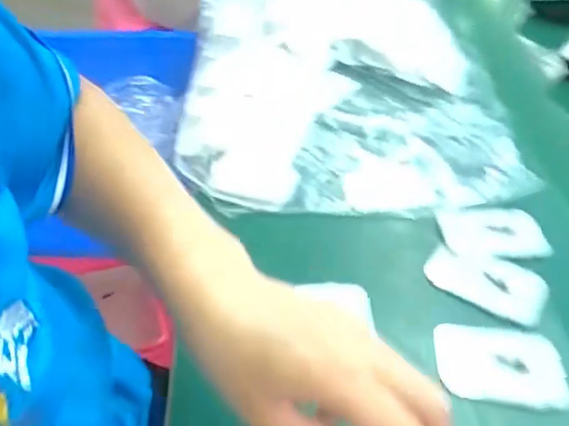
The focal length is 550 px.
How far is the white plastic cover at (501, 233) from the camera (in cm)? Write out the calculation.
Opposite edges: (439, 230), (544, 235)
Real size: about 7.8 cm
Size in pixels = sqrt((544 - 439)^2 + (235 - 230)^2) = 105 px
Distance from the camera = focal length * real size / size in pixels = 550 * 7.8 / 105 = 40.9 cm
